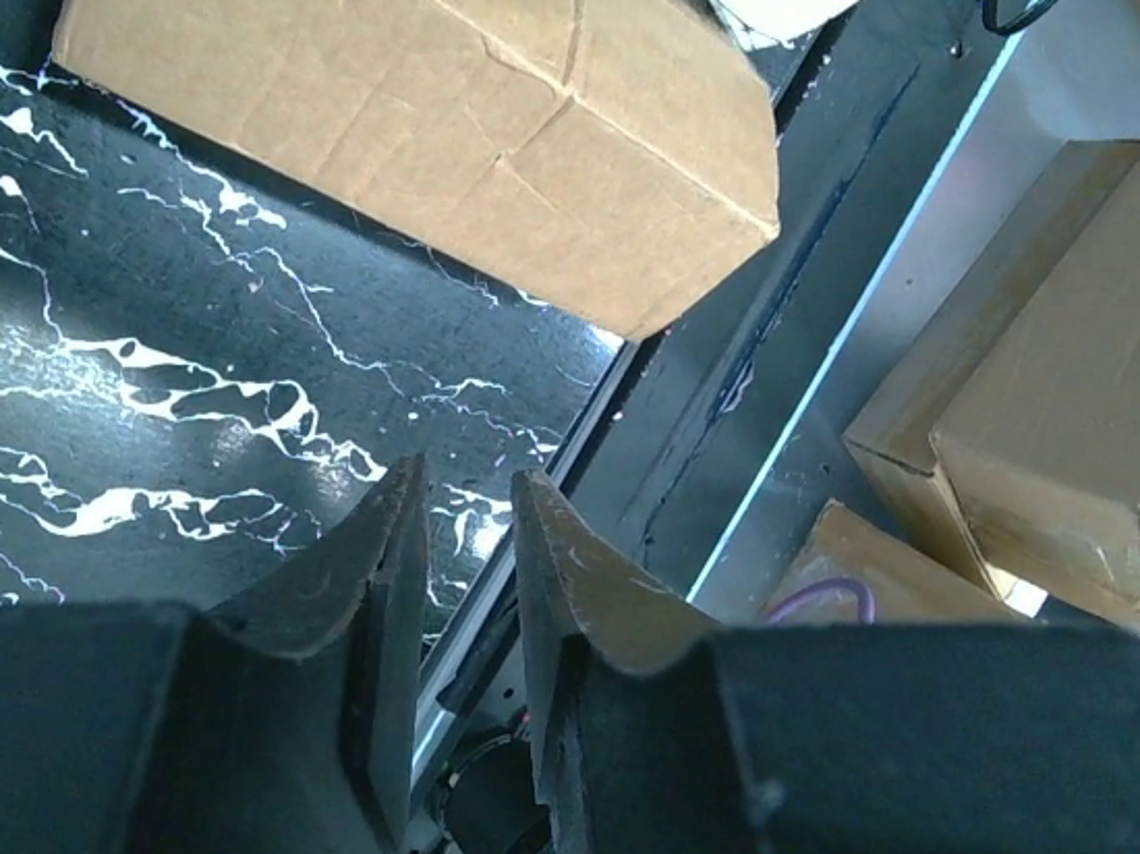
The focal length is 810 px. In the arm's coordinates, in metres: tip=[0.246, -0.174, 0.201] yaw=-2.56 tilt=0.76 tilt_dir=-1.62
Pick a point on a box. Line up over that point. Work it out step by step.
Box: at (421, 44)
Where the gripper would land: (239, 309)
Gap right in the image ≈ 0.033 m
Gap up in the image ≈ 0.087 m
Image right, in the arm's axes = (cos(yaw), sin(yaw)) = (cos(-2.56), sin(-2.56)) = (-0.836, -0.549)
Image up, in the arm's axes = (-sin(yaw), cos(yaw)) = (0.549, -0.836)
Move = gap right × image right + gap up × image up = 0.033 × (-0.836, -0.549) + 0.087 × (0.549, -0.836) = (0.020, -0.091) m
Goal = tip + move = (0.246, -0.174) + (0.020, -0.091) = (0.266, -0.265) m
Distance to move = √(0.020² + (-0.091)²) = 0.093 m
Lined up to begin with (within 0.02 m)? 0.093 ≥ 0.02, so no
